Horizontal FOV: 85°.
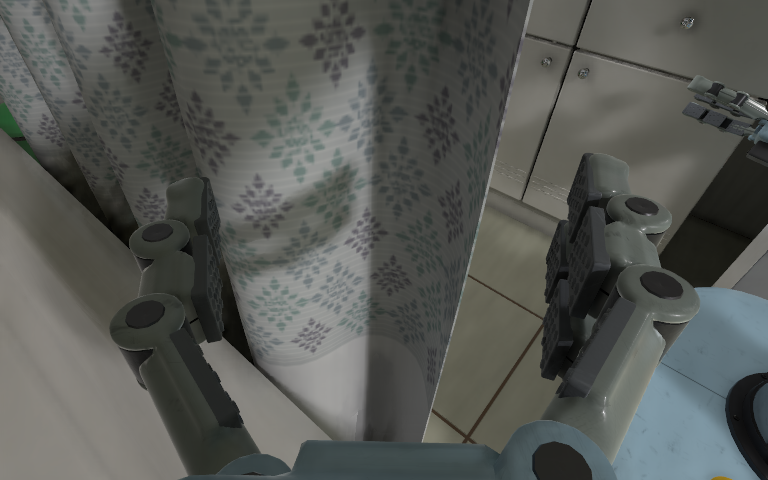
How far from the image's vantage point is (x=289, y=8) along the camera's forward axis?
0.638 feet

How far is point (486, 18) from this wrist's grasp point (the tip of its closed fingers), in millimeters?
107

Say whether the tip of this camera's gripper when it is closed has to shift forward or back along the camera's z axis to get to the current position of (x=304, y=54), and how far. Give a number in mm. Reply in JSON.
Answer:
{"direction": "forward", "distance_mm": 66}

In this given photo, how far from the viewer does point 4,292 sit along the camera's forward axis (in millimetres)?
770

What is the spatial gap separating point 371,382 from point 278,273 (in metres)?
0.234

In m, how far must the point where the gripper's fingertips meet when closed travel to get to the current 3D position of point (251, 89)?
0.116

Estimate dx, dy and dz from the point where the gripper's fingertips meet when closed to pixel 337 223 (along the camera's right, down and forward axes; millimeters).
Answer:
(-35, 0, 152)

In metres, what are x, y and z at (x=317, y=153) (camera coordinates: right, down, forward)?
(-0.040, -0.052, 0.251)

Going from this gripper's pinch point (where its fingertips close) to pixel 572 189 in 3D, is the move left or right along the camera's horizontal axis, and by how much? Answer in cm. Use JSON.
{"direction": "right", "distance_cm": 5.9}

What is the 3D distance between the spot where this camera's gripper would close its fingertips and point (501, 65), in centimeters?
8.7

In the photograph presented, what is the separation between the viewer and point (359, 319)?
0.394 metres

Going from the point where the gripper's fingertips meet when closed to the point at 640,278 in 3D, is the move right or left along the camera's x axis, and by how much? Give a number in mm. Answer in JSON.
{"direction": "right", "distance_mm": 50}

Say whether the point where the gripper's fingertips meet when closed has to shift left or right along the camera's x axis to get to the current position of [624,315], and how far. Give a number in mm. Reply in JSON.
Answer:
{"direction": "right", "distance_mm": 43}

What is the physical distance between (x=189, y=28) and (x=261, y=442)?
275mm

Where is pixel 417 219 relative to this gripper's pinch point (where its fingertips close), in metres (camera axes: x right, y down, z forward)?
(0.023, -0.003, 0.163)

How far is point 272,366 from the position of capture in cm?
39.0

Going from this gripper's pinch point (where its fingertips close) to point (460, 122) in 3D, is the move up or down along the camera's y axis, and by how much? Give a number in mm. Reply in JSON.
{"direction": "up", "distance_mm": 54}

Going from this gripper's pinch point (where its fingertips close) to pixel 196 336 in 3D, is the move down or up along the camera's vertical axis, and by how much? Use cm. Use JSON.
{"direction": "down", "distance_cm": 3.6}

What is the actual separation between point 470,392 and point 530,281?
344 mm

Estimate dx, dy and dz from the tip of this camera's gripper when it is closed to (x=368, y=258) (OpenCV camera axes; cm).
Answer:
(-1.5, 2.7, 19.7)
